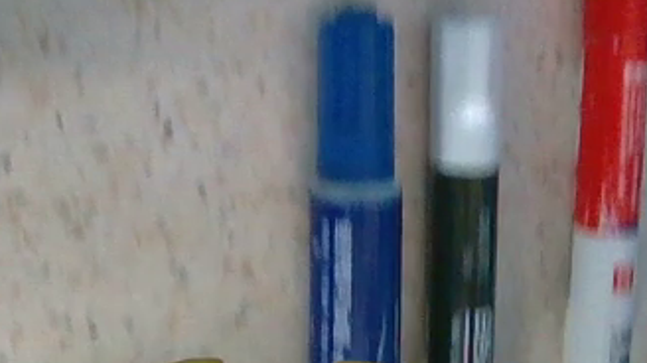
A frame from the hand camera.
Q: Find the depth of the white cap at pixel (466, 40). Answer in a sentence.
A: The camera is separated from the white cap at pixel (466, 40) by 155mm.
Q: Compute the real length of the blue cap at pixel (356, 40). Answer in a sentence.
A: Tip to tip, the blue cap at pixel (356, 40) measures about 33mm.
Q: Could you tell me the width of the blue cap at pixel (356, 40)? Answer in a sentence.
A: To grasp the blue cap at pixel (356, 40), the gripper must open about 15mm.
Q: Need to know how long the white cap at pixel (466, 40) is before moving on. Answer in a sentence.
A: The object referred to as the white cap at pixel (466, 40) is roughly 32mm long.
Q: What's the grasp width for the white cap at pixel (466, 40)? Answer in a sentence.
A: Side to side, the width of the white cap at pixel (466, 40) is about 14mm.
